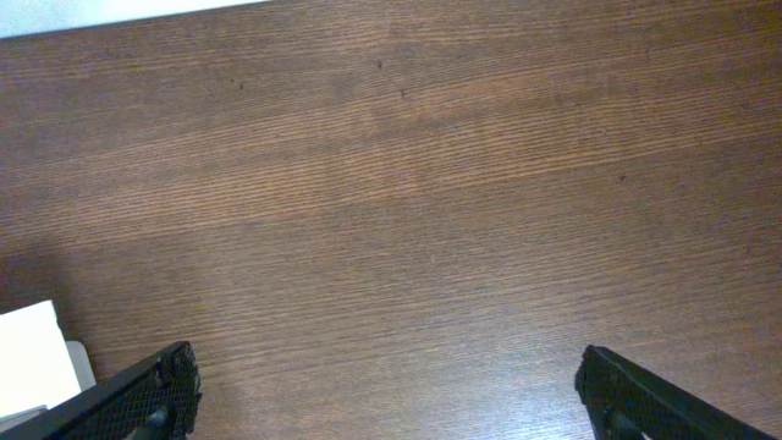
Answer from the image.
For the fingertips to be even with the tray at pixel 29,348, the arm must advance 99 mm.
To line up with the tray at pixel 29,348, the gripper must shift left.
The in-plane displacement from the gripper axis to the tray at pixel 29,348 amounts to 204 mm left and 89 mm down.
